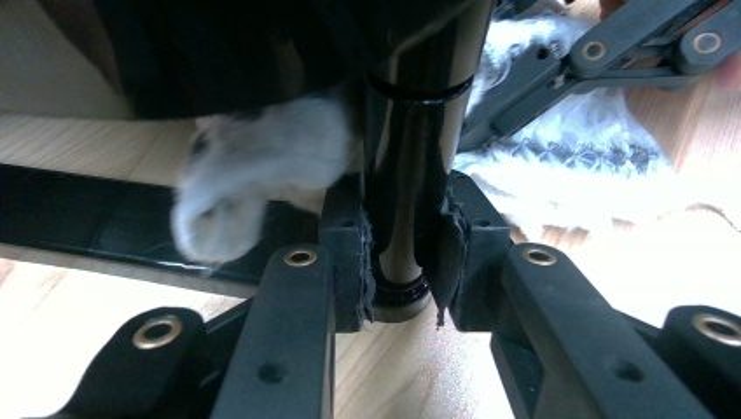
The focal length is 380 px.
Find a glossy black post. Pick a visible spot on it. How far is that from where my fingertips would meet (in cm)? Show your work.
Where the fingertips would meet: at (404, 216), depth ~ 11.2 cm
Glossy black post: at (420, 82), depth ~ 5.8 cm
Ahead = object depth - fingertip depth = 5.8 - 11.2 = -5.4 cm
Right of the fingertips ~ -0.2 cm
Down from the fingertips ~ -2.2 cm
Distance = sqrt(ahead**2 + right**2 + down**2) = sqrt((-5.4)**2 + (-0.2)**2 + (-2.2)**2) = 5.8 cm
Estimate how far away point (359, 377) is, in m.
0.10
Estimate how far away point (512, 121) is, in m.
0.11
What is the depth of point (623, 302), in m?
0.12
